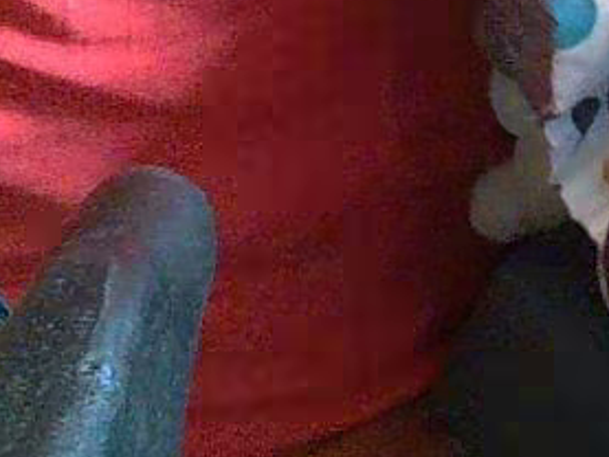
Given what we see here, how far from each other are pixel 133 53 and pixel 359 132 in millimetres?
149

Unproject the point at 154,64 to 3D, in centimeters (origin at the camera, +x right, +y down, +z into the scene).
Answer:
(-6.5, -7.1, 38.6)

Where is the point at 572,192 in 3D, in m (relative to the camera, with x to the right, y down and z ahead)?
(0.133, -0.018, 0.434)

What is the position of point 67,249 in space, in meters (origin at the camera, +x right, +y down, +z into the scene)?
(-0.021, 0.002, 0.081)

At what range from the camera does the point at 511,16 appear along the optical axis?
0.402 m

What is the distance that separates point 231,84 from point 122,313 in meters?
0.352

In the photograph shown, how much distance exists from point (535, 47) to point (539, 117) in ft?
0.133

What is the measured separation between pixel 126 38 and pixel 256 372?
0.290 meters

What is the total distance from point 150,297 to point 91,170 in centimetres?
35.4

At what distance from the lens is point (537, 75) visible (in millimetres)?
399

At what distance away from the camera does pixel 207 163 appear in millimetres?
449

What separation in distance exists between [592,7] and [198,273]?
0.308 m

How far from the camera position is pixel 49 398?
63 mm

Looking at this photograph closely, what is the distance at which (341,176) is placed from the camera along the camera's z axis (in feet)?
1.646

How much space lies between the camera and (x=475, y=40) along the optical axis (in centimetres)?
46.0

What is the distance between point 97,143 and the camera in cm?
40.8

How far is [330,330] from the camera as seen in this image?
1.978 feet

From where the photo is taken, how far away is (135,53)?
0.375 metres
